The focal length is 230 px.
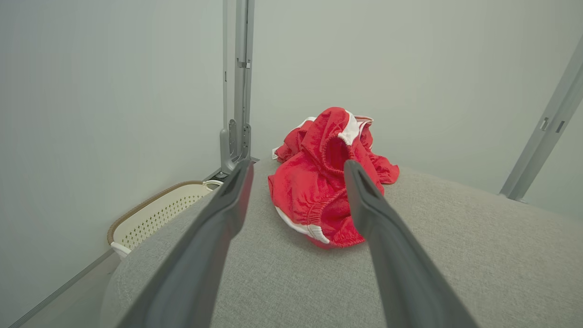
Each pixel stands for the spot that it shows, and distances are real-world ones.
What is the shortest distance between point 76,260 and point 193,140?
408 millimetres

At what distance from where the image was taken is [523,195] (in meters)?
0.662

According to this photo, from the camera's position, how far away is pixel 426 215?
33.5 centimetres

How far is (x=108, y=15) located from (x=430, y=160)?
907 millimetres

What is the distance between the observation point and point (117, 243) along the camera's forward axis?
1.561 ft

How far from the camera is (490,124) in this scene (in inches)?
24.90

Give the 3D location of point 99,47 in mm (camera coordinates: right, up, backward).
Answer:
(-367, 222, -411)

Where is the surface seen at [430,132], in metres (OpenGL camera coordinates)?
(0.436, 0.099, -0.704)

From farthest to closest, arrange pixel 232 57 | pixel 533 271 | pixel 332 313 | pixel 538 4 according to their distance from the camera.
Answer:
pixel 232 57 > pixel 538 4 > pixel 533 271 > pixel 332 313

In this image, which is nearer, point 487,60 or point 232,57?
point 487,60

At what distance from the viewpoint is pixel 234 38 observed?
0.773 m

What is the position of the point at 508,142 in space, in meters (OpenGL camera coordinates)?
(0.624, 0.060, -0.628)

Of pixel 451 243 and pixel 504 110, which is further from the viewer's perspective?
pixel 504 110

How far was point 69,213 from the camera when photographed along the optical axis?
0.441m

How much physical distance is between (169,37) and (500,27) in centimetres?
83.9

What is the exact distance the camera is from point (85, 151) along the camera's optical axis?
1.444ft

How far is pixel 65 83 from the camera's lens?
37.7 centimetres

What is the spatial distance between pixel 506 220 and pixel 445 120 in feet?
1.372

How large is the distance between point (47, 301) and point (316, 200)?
595 millimetres

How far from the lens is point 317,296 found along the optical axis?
0.226 metres

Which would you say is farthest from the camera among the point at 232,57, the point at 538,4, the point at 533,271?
the point at 232,57

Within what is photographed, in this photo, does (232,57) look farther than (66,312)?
Yes

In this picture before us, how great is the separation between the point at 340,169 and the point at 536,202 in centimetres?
76.4
